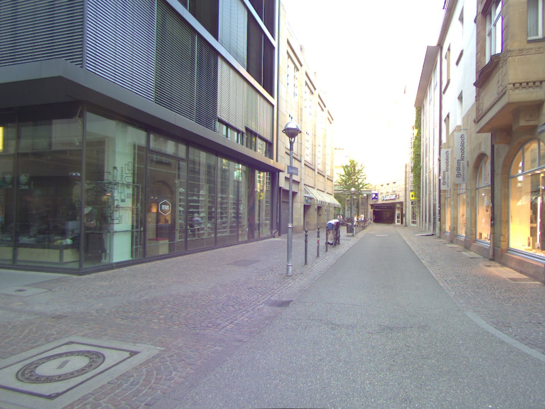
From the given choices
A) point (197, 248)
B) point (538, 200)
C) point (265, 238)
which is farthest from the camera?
point (265, 238)

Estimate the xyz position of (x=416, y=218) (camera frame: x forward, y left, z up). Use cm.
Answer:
(3742, -1649, -154)

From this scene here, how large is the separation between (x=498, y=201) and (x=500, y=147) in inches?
62.0

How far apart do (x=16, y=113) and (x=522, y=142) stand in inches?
541

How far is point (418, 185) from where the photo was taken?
34421 millimetres

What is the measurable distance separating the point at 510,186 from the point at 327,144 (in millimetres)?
31282

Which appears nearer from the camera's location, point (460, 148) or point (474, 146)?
point (474, 146)

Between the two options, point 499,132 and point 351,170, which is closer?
point 499,132

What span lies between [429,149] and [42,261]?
977 inches

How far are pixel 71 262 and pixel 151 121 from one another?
4.19 metres

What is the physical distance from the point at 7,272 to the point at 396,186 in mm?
45142

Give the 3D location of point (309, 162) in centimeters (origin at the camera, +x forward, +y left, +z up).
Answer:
(3045, -338, 368)

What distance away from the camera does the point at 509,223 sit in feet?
32.1

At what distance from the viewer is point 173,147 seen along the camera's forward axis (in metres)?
11.6

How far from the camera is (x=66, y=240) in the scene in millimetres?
9049

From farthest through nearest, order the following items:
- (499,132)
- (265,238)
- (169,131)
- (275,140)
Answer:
(275,140)
(265,238)
(169,131)
(499,132)

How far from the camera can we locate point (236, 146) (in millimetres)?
13935

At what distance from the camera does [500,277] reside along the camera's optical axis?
7.38m

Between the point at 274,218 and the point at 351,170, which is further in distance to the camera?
the point at 351,170

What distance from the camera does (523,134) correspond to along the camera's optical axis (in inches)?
322

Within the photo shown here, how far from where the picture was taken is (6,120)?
1037 centimetres

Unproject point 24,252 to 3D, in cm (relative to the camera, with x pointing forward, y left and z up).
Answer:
(900, 637, -119)

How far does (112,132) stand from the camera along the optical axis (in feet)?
30.6
